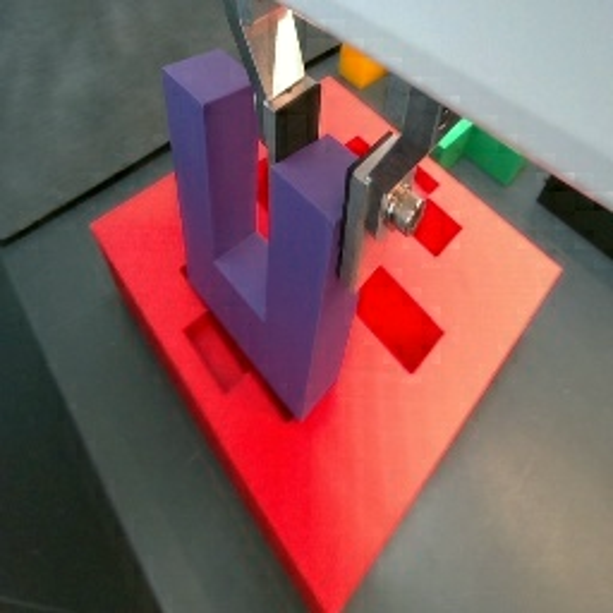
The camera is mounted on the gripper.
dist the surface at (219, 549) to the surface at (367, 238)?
The direct distance between the surface at (219, 549) and the surface at (367, 238) works out to 16.8 cm.
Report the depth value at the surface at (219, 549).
The estimated depth of the surface at (219, 549) from the camera is 21.6 cm.
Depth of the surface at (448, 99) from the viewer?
The depth of the surface at (448, 99) is 7.0 cm.
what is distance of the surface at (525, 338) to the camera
From the lens, the surface at (525, 338) is about 29.5 cm away.
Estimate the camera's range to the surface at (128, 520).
The camera sees the surface at (128, 520) at a depth of 22.1 cm.
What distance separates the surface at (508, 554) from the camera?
Judging by eye, the surface at (508, 554) is 22.3 cm from the camera.
